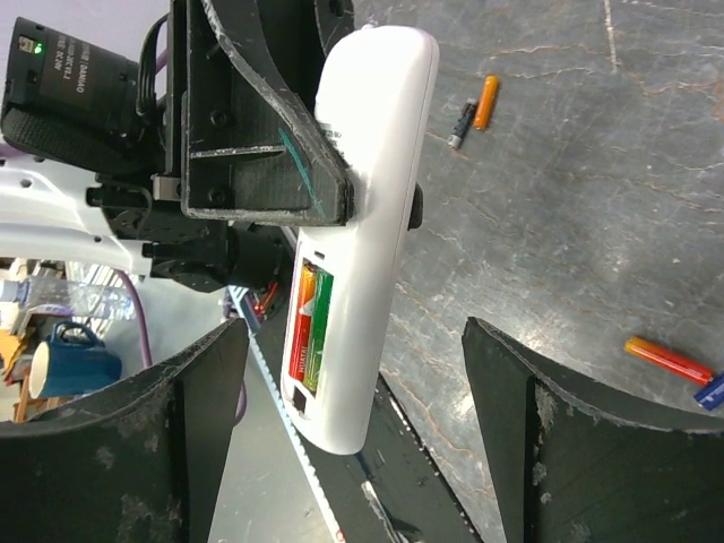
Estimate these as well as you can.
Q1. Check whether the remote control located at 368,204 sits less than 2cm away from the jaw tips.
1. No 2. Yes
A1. 1. No

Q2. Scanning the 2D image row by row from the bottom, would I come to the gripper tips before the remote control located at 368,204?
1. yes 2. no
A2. 1. yes

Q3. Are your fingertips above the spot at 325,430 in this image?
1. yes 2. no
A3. 1. yes

